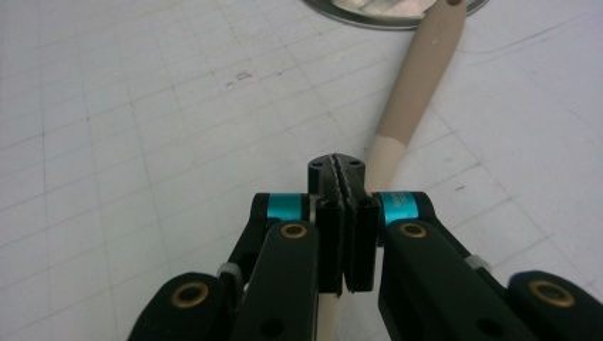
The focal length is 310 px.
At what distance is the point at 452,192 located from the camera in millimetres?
134

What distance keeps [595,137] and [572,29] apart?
80 millimetres

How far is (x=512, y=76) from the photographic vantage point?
0.540ft

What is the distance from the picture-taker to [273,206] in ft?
0.269

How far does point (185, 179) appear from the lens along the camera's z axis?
0.475ft

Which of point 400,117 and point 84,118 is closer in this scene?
point 400,117

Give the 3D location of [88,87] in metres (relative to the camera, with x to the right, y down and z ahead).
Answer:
(-0.125, -0.049, 0.181)

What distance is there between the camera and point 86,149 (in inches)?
6.20

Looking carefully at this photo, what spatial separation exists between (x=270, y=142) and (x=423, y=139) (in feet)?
0.241

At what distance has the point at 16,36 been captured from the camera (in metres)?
0.211

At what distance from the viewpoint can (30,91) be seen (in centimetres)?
18.2

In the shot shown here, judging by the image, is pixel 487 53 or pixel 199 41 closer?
pixel 487 53

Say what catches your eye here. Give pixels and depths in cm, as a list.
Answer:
- beige spatula (415, 85): 15.1 cm

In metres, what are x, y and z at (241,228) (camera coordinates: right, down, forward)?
(-0.026, 0.025, 0.131)

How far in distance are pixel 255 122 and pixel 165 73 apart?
0.229ft

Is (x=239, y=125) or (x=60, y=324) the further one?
(x=239, y=125)

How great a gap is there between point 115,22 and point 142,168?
12.9cm

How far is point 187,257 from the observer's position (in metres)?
0.126
